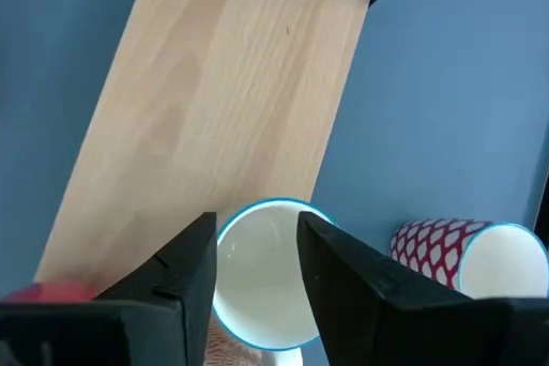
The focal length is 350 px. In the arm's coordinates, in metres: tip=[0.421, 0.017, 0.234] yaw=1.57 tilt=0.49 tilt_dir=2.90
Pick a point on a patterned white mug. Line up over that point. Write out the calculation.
Patterned white mug: pixel (483, 257)
Where the gripper would land: (233, 224)
Offset right in the picture: about 0.211 m
Offset up in the picture: about -0.029 m
Picture right, in the arm's axes = (cos(yaw), sin(yaw)) = (cos(1.57), sin(1.57)) = (0.001, 1.000)
Picture up, in the arm's axes = (-sin(yaw), cos(yaw)) = (-1.000, 0.001)
Move = offset right * picture right + offset up * picture up = 0.211 * (0.001, 1.000) + (-0.029) * (-1.000, 0.001) = (0.029, 0.211) m
New position = tip + move = (0.421, 0.017) + (0.029, 0.211) = (0.450, 0.228) m
Distance to move = sqrt(0.029^2 + 0.211^2) = 0.213 m
Lined up already (within 0.02 m)? 0.213 >= 0.02, so no
